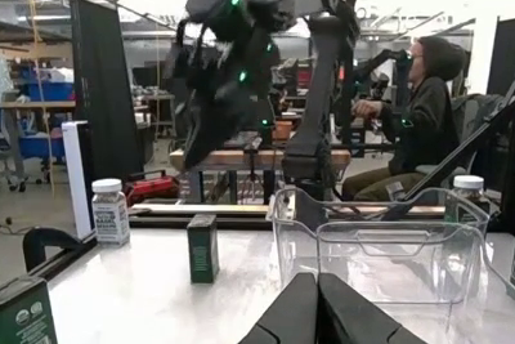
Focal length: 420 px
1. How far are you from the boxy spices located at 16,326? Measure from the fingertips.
Around 35.8 cm
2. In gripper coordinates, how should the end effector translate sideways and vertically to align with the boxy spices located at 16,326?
Left: 24.3 cm, then down: 15.5 cm
